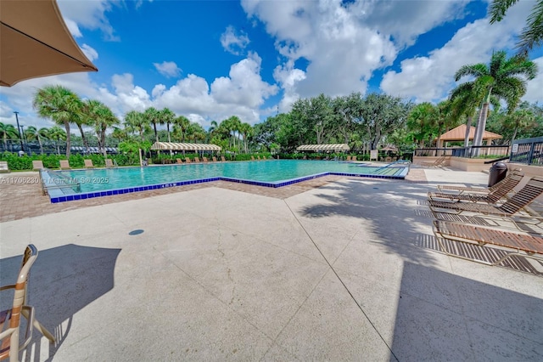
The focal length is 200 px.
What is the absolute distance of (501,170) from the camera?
22.9 ft

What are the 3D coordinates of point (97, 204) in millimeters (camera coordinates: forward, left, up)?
(5816, 5151, -689)

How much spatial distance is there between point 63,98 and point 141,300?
26563 mm

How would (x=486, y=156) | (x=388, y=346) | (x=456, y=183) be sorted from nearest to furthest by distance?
(x=388, y=346)
(x=456, y=183)
(x=486, y=156)

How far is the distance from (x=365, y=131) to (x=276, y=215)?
34.3 meters

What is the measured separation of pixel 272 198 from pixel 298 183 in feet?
10.7

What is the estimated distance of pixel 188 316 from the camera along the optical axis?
195cm

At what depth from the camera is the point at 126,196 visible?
685cm

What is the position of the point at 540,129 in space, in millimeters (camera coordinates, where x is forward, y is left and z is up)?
(35781, -48961, 9329)

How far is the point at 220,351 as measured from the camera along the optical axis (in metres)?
1.61

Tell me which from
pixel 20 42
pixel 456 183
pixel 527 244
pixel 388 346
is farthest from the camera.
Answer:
pixel 456 183

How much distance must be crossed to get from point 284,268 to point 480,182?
37.9 ft

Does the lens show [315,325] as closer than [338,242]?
Yes

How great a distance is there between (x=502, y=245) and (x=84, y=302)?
512cm

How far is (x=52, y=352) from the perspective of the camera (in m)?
1.59

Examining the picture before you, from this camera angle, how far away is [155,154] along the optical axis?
2986 centimetres

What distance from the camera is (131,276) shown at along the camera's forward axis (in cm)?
257

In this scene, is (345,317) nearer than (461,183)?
Yes

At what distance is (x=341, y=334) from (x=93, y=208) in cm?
663

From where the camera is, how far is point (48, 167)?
1705 cm

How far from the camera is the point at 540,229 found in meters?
3.84

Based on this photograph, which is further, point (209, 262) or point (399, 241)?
point (399, 241)

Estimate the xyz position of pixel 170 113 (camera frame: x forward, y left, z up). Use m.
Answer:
(30.89, 15.78, 10.58)
